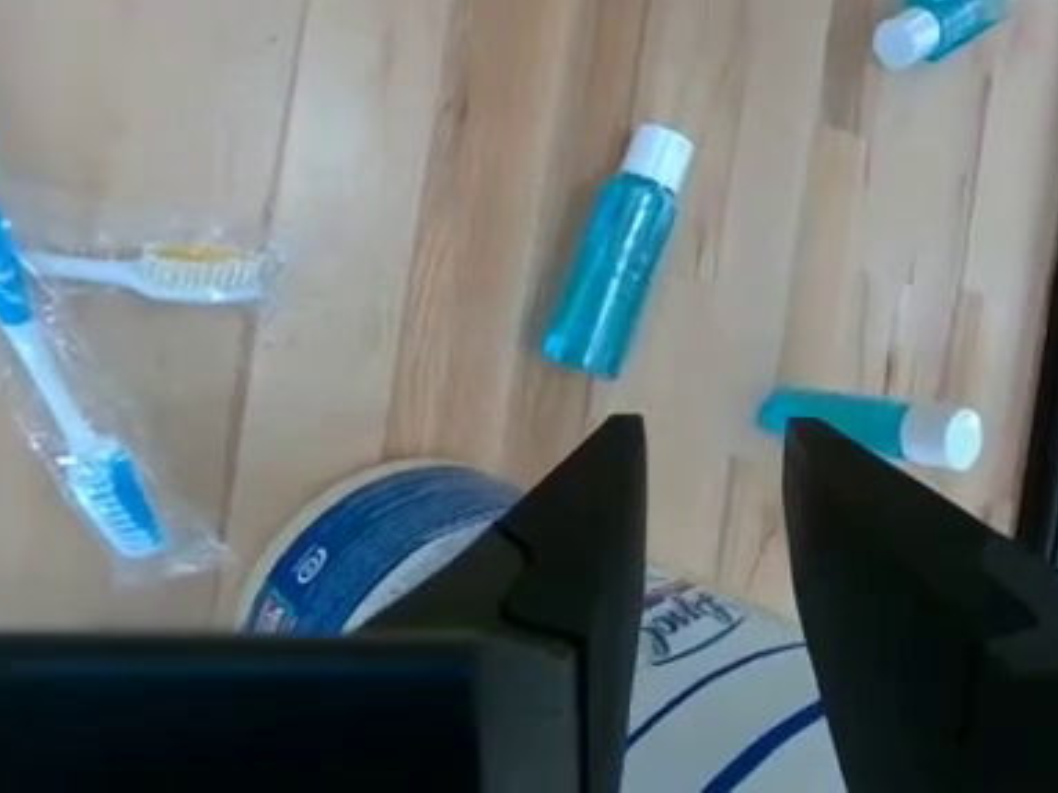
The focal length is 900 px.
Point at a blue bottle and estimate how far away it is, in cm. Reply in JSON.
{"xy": [589, 335], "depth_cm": 30.8}
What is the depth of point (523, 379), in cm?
31.4
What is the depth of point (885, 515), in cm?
7.7
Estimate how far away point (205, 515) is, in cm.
25.4
